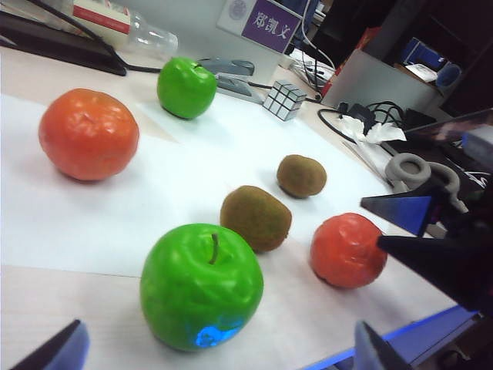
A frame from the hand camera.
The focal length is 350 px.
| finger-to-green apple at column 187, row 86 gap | 0.411 m |
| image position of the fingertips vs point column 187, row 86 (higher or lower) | lower |
